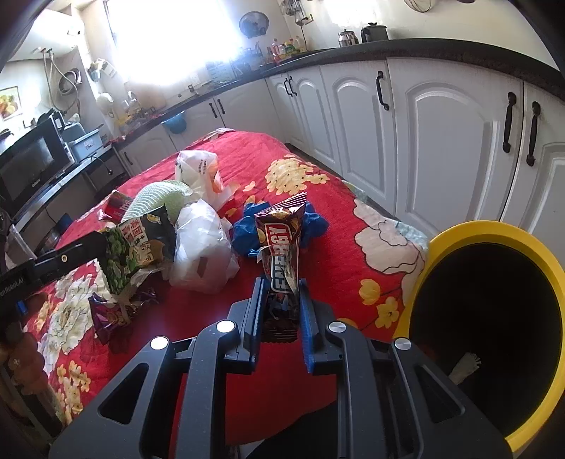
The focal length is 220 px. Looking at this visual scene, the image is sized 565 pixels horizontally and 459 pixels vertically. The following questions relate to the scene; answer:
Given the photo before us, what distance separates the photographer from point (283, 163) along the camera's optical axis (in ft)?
0.876

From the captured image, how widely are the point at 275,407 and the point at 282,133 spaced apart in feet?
5.884

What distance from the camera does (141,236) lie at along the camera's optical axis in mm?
136

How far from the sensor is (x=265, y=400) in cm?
10.7

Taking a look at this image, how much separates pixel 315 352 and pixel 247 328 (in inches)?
1.11

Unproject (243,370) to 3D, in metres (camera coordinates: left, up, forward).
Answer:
(0.014, -0.050, 0.066)

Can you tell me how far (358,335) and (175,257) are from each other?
123 mm

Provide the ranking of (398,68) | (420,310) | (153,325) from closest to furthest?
(153,325), (420,310), (398,68)

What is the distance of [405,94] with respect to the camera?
42.5 cm

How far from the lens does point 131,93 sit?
1.212m

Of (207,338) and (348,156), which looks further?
(348,156)

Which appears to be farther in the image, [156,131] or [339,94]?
[156,131]

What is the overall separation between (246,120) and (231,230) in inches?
61.84

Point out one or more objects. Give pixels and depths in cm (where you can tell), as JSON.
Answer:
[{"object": "red floral cloth", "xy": [338, 254], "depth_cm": 15.5}, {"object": "brown snack wrapper", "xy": [281, 243], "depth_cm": 11.5}, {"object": "yellow-rimmed bin", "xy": [494, 230]}]

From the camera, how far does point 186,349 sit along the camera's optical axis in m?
0.070

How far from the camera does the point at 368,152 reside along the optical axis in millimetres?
763

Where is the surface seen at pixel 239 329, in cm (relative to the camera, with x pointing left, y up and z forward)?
(1.7, -3.9, 8.0)

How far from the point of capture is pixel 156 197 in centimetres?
16.9
